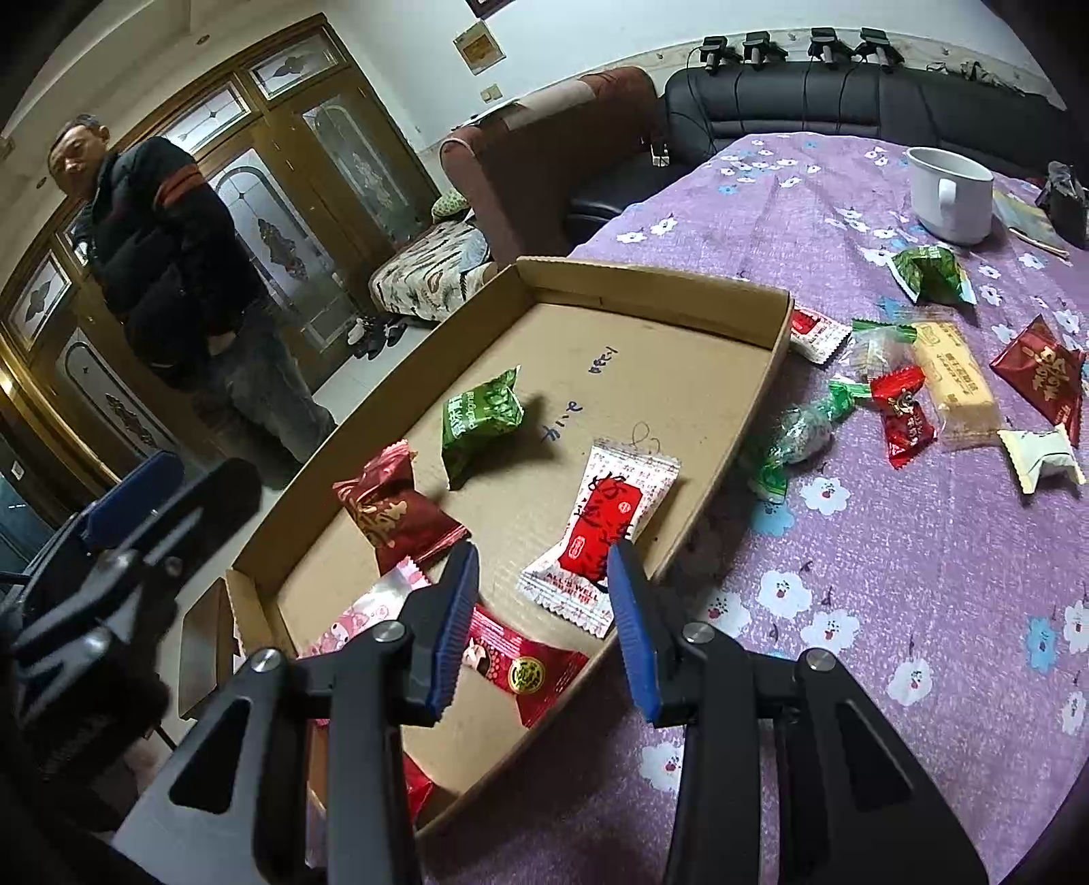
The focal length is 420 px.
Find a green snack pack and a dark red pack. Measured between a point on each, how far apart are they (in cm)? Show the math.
Green snack pack: at (480, 415), depth ~ 20.1 cm
Dark red pack: at (392, 507), depth ~ 19.0 cm
Gap in the image plane ~ 6.1 cm
Depth gap = 20.1 - 19.0 = 1.1 cm
Total distance = sqrt(gap in the image plane**2 + depth gap**2) = sqrt(6.1**2 + 1.1**2) = 6.2 cm
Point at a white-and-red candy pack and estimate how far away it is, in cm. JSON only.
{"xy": [603, 524], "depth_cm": 15.4}
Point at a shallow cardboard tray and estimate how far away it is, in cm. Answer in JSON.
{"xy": [654, 286], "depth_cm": 22.3}
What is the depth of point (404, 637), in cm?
7.3
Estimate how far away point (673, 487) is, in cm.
17.1
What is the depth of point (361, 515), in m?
0.186
